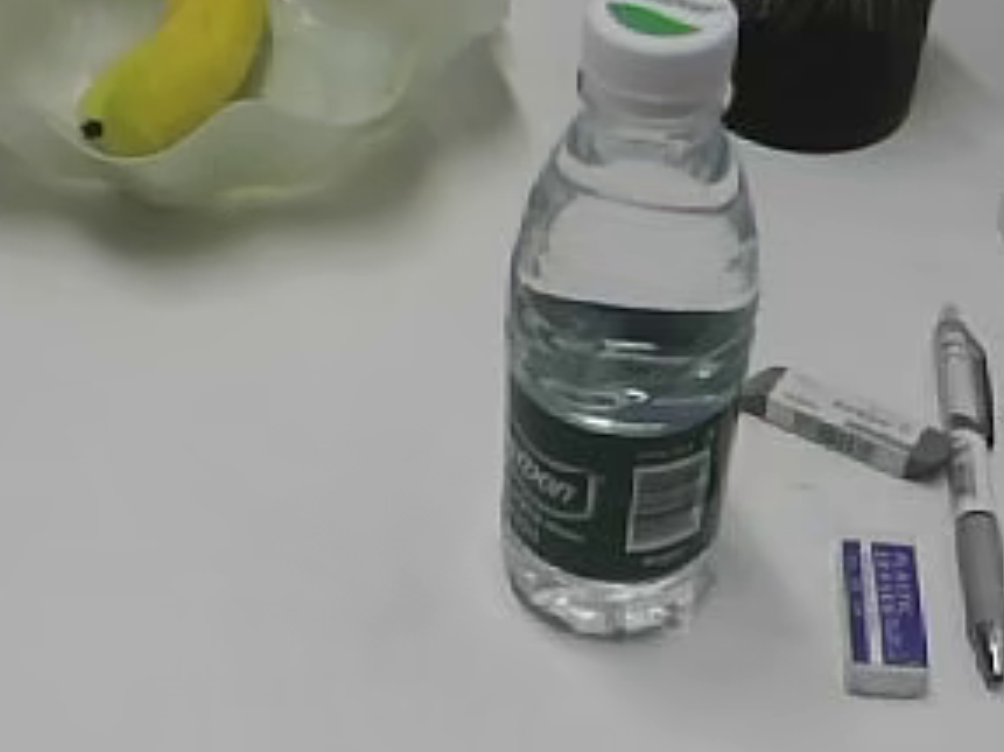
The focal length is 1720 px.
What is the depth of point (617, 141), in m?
0.359
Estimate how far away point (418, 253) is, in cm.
56.3
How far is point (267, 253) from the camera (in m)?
0.562
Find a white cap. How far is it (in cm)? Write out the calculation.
Pixel: (659, 33)
Opposite edges: (582, 45), (732, 45)
Apparent size = 732 − 582 = 150 px
Physical size ≈ 3.0 cm
Distance = focal length × physical size / apparent size = 1720 × 3.0 / 150 = 34.4 cm
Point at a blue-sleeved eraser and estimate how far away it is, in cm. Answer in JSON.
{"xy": [886, 624], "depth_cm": 44.6}
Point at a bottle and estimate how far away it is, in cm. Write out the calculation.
Pixel: (638, 243)
Opposite edges: (512, 303), (753, 308)
Apparent size = √((753 − 512)² + (308 − 303)²) = 241 px
Physical size ≈ 5.4 cm
Distance = focal length × physical size / apparent size = 1720 × 5.4 / 241 = 38.5 cm
